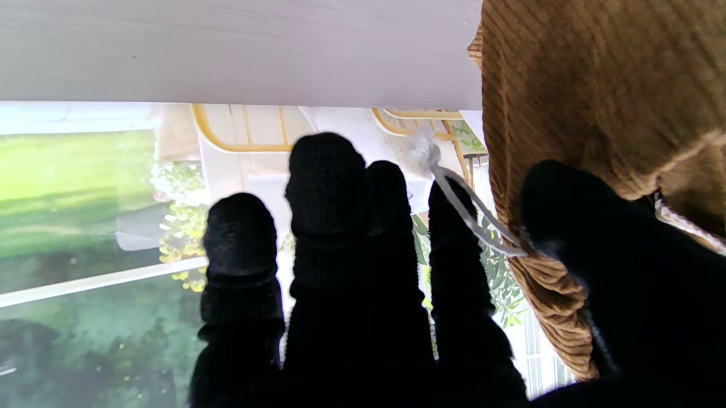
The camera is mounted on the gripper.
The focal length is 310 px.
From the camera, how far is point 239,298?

~9 centimeters

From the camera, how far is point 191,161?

~41 centimeters

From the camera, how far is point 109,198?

~36 centimeters

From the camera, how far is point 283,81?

~37 centimeters

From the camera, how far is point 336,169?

~7 centimeters

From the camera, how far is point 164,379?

~36 centimeters

